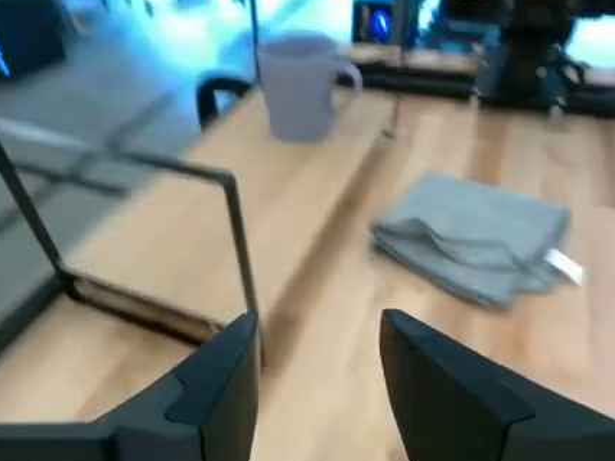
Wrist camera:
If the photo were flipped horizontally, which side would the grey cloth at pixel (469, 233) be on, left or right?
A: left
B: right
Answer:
A
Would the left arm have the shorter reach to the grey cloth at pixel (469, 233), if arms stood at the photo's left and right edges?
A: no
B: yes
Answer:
A
